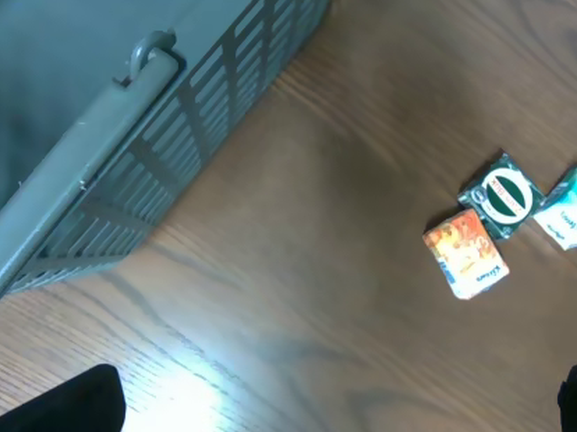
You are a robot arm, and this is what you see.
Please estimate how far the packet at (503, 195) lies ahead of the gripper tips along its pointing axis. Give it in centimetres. ~34.9 centimetres
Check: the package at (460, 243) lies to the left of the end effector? no
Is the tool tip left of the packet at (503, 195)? yes
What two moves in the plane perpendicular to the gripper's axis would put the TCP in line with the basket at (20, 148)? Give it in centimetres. left 28.8 centimetres, down 3.9 centimetres
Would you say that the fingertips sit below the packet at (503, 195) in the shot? yes
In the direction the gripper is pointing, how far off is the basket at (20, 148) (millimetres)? ~327 millimetres
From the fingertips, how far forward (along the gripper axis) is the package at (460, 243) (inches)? ~12.2 inches
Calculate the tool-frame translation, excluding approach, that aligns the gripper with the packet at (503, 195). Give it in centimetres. right 16.4 centimetres, down 9.3 centimetres
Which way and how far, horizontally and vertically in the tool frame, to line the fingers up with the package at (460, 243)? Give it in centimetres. right 11.6 centimetres, down 12.6 centimetres
